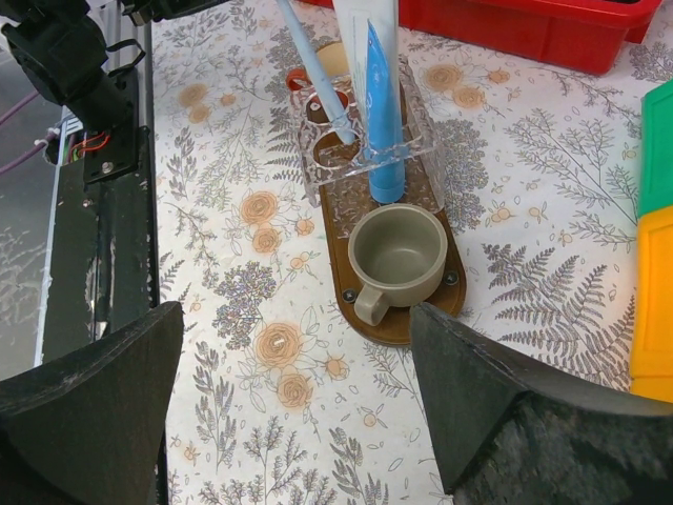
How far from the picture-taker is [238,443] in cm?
34.9

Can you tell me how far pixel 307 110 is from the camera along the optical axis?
1.199 feet

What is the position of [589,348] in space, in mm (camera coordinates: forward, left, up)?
(338, -179, -69)

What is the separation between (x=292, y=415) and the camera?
352 millimetres

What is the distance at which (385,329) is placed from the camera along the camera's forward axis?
34.0 cm

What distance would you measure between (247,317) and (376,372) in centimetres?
12.4

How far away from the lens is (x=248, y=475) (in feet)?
1.10

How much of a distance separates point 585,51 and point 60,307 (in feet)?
1.84

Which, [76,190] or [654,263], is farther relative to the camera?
[76,190]

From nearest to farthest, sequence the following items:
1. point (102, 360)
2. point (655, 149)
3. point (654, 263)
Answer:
1. point (102, 360)
2. point (654, 263)
3. point (655, 149)

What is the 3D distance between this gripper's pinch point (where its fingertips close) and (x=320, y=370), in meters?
0.23

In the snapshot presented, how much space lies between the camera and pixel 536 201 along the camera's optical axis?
0.40 meters

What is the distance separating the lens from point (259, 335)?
390mm

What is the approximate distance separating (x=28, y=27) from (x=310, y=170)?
346mm

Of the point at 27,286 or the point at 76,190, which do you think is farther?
the point at 76,190

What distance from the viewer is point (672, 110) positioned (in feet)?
1.21

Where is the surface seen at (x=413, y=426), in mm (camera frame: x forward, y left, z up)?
(333, -55, -126)

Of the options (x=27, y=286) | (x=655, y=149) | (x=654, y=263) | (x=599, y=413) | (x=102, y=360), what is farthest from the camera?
(x=27, y=286)

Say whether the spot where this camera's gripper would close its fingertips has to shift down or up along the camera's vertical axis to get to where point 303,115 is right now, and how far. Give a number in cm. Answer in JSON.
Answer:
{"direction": "up", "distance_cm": 12.8}

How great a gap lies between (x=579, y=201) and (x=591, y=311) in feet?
0.32

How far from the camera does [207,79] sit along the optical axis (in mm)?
573

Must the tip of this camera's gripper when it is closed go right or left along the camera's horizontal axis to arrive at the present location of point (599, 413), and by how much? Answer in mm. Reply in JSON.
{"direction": "right", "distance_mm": 47}

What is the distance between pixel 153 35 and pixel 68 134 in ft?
0.65

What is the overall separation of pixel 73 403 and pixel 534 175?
0.41 metres

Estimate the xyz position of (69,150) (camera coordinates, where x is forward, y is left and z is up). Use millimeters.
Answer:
(561, 346, 132)

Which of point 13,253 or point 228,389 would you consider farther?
point 13,253

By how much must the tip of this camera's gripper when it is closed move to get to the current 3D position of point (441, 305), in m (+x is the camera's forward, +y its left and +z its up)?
(0.194, -0.090, -0.019)
